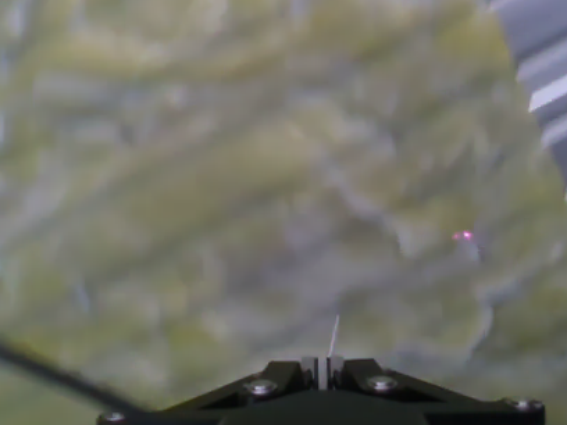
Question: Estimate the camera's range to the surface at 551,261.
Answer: 13.8 inches, roughly.

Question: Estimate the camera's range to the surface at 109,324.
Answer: 13.7 inches, roughly.

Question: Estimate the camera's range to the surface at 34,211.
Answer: 12.8 inches, roughly.

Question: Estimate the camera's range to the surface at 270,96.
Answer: 12.2 inches, roughly.

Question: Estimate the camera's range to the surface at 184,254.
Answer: 13.3 inches, roughly.

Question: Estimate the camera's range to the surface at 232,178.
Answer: 12.8 inches, roughly.

